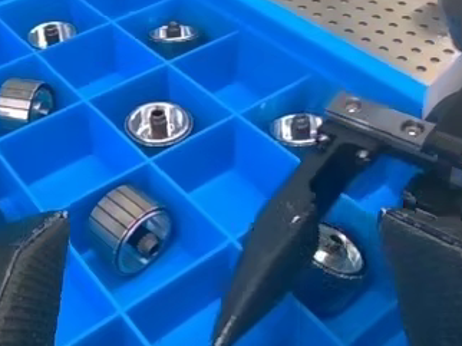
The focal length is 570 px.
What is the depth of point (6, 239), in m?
0.085
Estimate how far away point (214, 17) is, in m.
0.333
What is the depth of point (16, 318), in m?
0.074
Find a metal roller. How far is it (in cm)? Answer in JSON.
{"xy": [128, 226], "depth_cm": 23.3}
